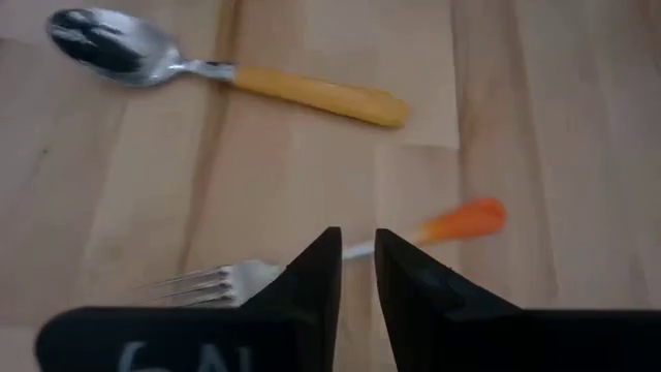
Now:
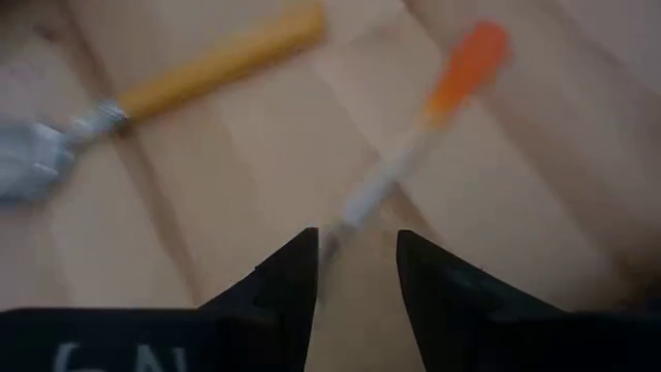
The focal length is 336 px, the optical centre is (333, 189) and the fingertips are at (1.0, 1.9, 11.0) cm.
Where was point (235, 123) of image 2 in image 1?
[299, 140]
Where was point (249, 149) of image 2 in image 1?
[295, 164]
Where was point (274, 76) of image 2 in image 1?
[345, 129]
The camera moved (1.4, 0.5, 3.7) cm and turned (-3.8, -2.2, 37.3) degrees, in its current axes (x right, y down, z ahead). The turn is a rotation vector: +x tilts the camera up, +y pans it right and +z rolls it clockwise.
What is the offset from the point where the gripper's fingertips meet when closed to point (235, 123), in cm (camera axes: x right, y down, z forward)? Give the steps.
Match in image 1: (299, 140)
Lens distortion: small
With the camera's turn undone = (299, 140) rotated by (3.8, 2.2, -37.3) degrees = (281, 146)
Disparity in x = 281 − 235 = 46 px
Pixels from centre = 281 − 333 = -52 px
Depth = (focal length × move right − pixels from centre × move ahead) ÷ disparity = (336 × 1.4 − (-52) × 3.7) ÷ 46 = (470.4 − (-192.4)) ÷ 46 = 662.8 ÷ 46 = 14.4 cm
Right of the camera = (x − centre x) × depth ÷ focal length = (235 − 333) × 14.4 ÷ 336 = -4.2 cm
Down from the camera = (y − centre y) × depth ÷ focal length = (123 − 189) × 14.4 ÷ 336 = -2.8 cm
Offset = (right, down, depth) − fingertips = (-4.2, -2.8, 14.4) − (1.0, 1.9, 11.0) = (-5.2, -4.7, 3.4) cm
Between the fingers? no
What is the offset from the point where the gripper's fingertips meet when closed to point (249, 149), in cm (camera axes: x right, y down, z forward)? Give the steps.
Match in image 1: (295, 164)
Lens distortion: small
With the camera's turn undone = (295, 164) rotated by (3.8, 2.2, -37.3) degrees = (293, 167)
Disparity in x = 293 − 249 = 44 px
Pixels from centre = 293 − 333 = -40 px
Depth = (focal length × move right − pixels from centre × move ahead) ÷ disparity = (336 × 1.4 − (-40) × 3.7) ÷ 44 = (470.4 − (-148)) ÷ 44 = 618.4 ÷ 44 = 14.1 cm
Right of the camera = (x − centre x) × depth ÷ focal length = (249 − 333) × 14.1 ÷ 336 = -3.5 cm
Down from the camera = (y − centre y) × depth ÷ focal length = (149 − 189) × 14.1 ÷ 336 = -1.7 cm
Offset = (right, down, depth) − fingertips = (-3.5, -1.7, 14.1) − (1.0, 1.9, 11.0) = (-4.5, -3.6, 3.1) cm
Between the fingers? no
